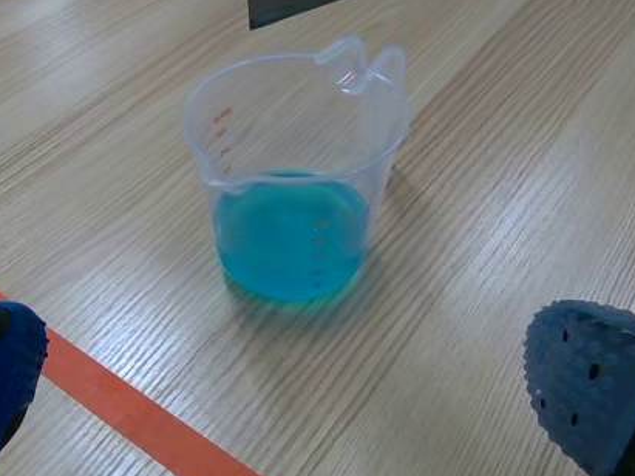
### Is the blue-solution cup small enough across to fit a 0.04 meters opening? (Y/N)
N

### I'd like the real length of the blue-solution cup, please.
0.109 meters

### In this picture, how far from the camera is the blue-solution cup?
0.302 meters

